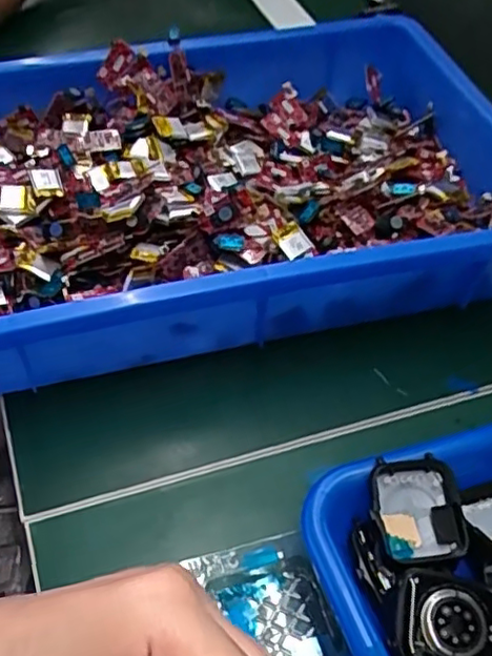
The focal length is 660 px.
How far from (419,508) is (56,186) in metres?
0.294

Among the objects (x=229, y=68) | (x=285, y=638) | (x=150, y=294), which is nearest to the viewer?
(x=285, y=638)

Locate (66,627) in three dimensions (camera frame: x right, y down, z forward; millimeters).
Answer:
(-47, 78, 163)

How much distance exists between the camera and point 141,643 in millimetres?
160

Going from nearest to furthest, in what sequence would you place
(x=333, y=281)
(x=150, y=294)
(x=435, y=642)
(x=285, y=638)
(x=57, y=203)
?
(x=435, y=642) → (x=285, y=638) → (x=150, y=294) → (x=333, y=281) → (x=57, y=203)

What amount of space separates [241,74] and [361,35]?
94 millimetres

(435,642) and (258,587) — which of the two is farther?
(258,587)

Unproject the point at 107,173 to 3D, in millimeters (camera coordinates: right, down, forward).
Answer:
(-88, -97, 428)

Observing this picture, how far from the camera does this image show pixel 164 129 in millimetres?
446

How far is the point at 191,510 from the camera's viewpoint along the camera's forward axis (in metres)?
0.308

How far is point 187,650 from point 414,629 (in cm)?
10.8

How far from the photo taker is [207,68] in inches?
18.66

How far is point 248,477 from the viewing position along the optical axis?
322 millimetres

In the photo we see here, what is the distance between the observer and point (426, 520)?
0.272 metres

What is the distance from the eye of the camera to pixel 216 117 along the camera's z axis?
1.581 ft

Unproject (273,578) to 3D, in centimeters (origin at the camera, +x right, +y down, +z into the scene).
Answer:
(1.2, 11.0, 27.9)

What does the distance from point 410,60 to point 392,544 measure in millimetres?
359

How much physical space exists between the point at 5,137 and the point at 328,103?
0.235m

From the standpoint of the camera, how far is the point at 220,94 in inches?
19.20

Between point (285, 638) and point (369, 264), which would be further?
point (369, 264)

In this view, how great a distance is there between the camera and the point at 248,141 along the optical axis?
0.472m

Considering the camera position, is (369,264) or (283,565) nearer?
(283,565)

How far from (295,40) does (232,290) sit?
0.867ft
